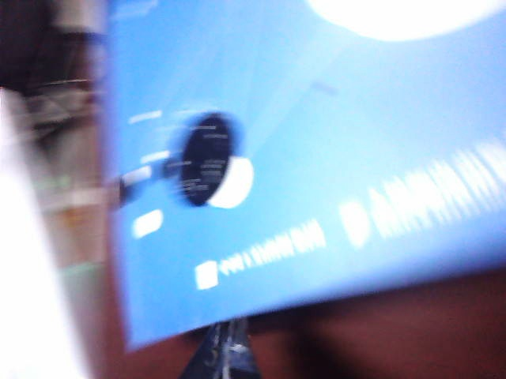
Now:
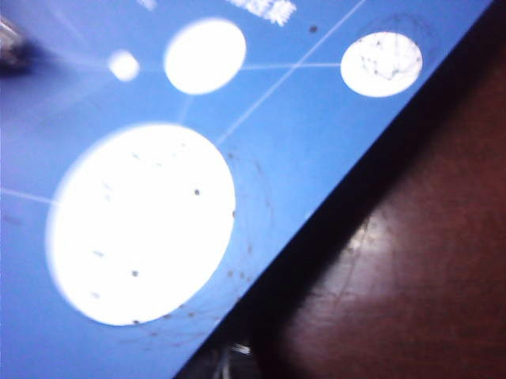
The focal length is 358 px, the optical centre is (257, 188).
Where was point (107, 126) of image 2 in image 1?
out of view
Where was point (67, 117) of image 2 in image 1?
out of view
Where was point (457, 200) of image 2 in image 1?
out of view
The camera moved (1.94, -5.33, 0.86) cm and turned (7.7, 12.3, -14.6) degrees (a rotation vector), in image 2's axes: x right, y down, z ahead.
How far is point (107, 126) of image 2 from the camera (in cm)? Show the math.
In image 1: out of view, so can't triangulate
Depth ≈ 12.2 cm
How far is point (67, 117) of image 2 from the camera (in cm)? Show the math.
In image 1: out of view, so can't triangulate
Depth ≈ 12.8 cm
